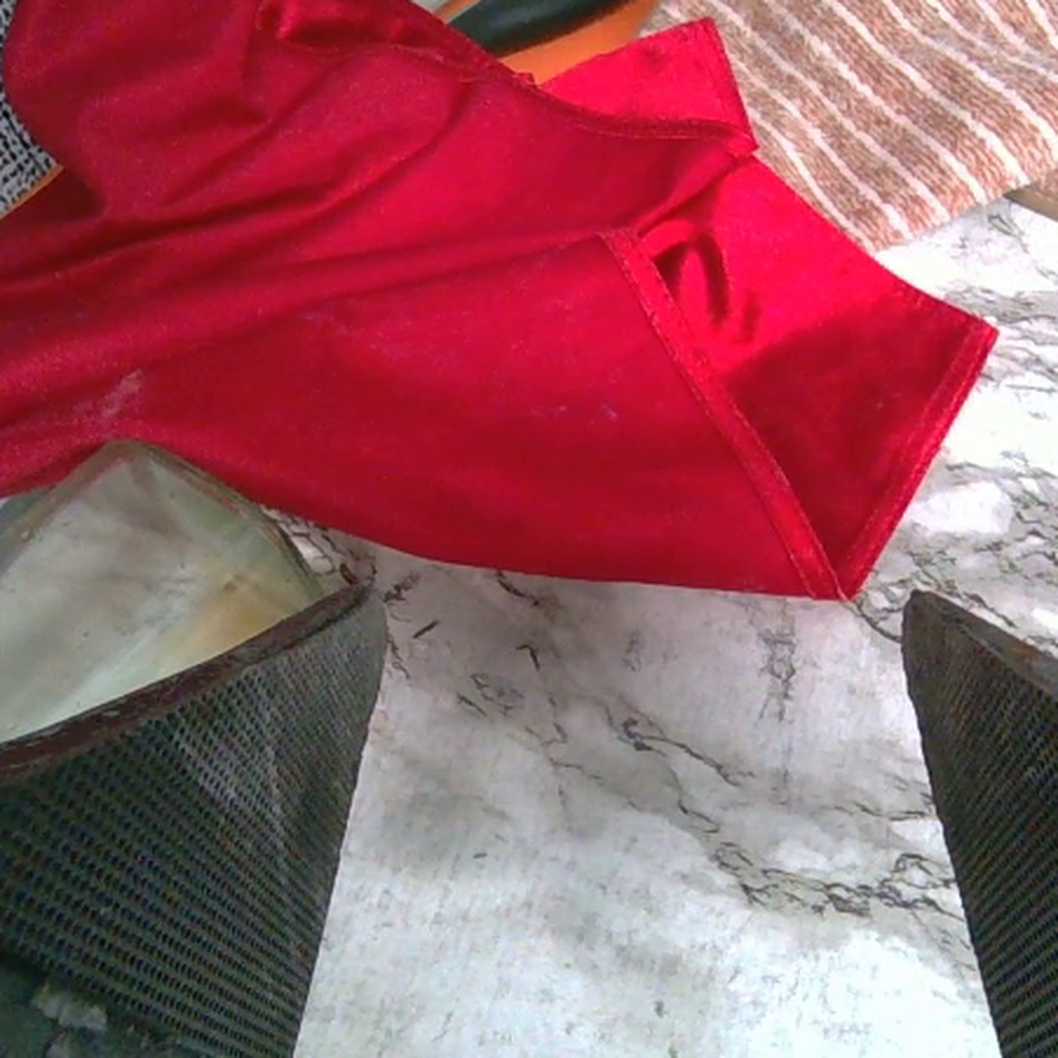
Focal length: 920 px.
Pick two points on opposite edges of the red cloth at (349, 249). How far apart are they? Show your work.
True size ≈ 30.0 cm
Edge pixels: (1, 220), (934, 298)
Size in pixels = √((934 − 1)² + (298 − 220)²) = 936 px
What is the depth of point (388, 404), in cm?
21.8
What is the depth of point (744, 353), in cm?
28.7
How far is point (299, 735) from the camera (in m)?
0.116
